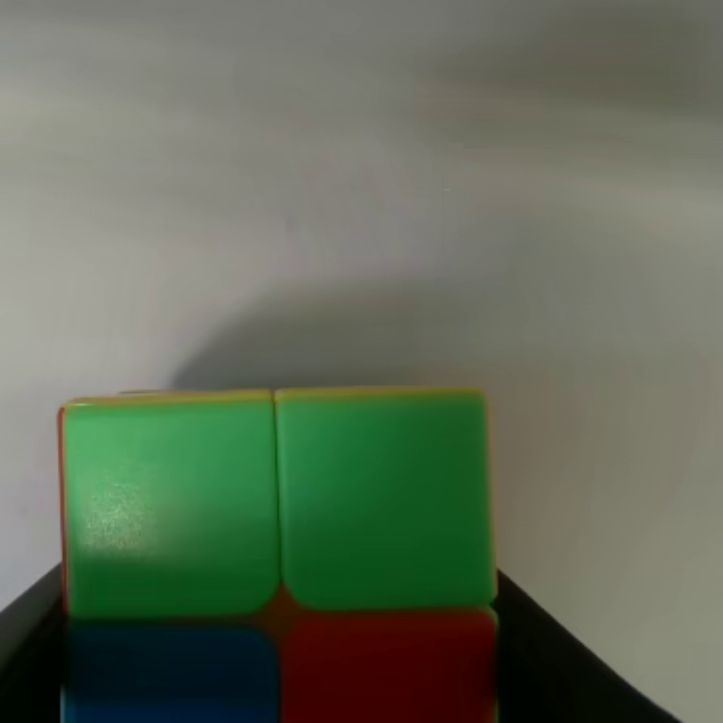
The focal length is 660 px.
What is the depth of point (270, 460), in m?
0.08
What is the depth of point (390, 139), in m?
0.16
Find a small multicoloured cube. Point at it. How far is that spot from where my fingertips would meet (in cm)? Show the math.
Where the fingertips would meet: pixel (283, 570), depth ≈ 9.9 cm
Small multicoloured cube: pixel (278, 559), depth ≈ 8.2 cm
Forward = object depth - fingertip depth = 8.2 - 9.9 = -1.7 cm
Right of the fingertips ≈ -0.1 cm
Down from the fingertips ≈ -0.7 cm
Straight-line distance = √(forward² + right² + down²) = √((-1.7)² + (-0.1)² + (-0.7)²) = 1.8 cm
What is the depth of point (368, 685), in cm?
8.2
